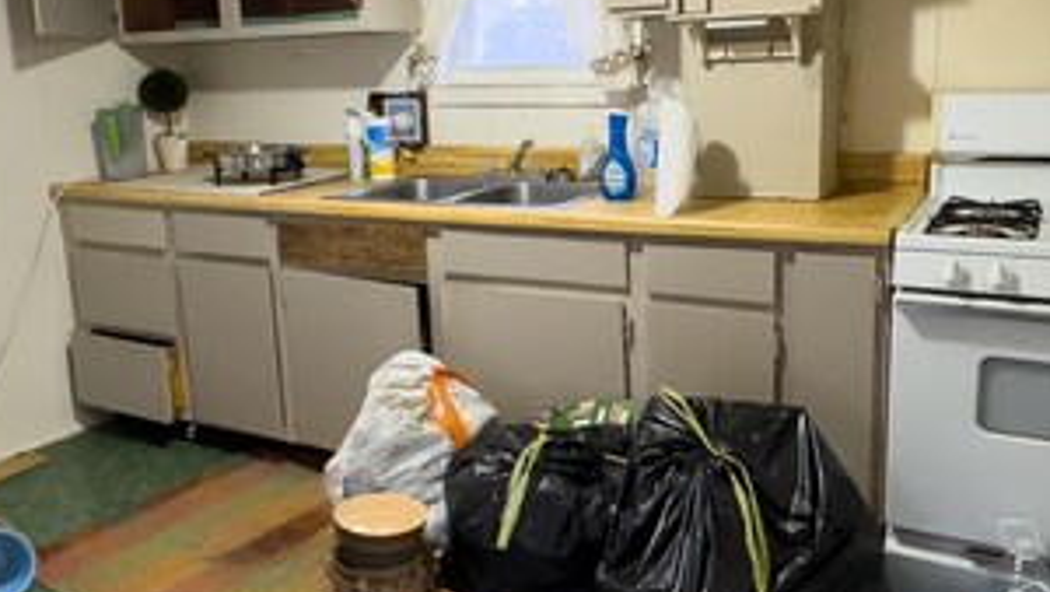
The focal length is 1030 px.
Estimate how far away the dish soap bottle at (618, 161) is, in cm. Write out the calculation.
Opposite edges: (618, 110), (618, 201)
Actual span ≈ 24.9 cm
Apparent span = 201 − 110 = 91 px
Distance from the camera = focal length × actual span / apparent span = 1030 × 24.9 / 91 = 281.8 cm
